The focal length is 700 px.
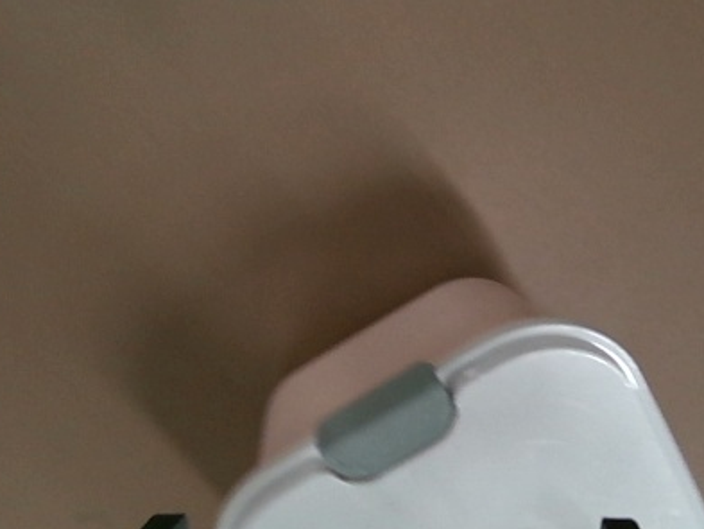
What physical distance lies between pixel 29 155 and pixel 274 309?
0.17 meters

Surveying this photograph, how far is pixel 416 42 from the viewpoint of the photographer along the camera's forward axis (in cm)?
41.4

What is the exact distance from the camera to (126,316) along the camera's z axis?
455 mm

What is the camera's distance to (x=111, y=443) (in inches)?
19.03

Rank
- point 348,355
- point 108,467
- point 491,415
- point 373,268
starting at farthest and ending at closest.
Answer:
point 108,467, point 373,268, point 348,355, point 491,415

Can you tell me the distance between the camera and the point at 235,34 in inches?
15.92

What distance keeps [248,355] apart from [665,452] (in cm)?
26.8

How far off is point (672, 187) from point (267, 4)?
0.949 feet

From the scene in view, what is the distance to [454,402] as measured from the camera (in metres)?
0.32

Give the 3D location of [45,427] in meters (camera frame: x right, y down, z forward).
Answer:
(-0.198, 0.107, 0.475)

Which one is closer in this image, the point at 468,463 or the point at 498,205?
the point at 468,463

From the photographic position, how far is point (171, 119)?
417mm

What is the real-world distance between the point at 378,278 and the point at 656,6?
0.25 m

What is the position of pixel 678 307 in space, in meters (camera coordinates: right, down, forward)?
(0.244, 0.032, 0.494)

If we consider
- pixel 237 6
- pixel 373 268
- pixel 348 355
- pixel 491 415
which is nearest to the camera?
pixel 491 415

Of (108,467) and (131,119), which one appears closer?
(131,119)

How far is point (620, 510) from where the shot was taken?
14.15 inches

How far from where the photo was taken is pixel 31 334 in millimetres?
452

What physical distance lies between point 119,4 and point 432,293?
24.3 centimetres

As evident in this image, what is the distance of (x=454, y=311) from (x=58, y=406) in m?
0.27

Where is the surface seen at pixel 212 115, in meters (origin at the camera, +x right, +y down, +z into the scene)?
(-0.079, -0.086, 0.418)

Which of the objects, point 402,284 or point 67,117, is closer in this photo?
point 67,117

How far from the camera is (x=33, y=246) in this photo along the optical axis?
0.43m
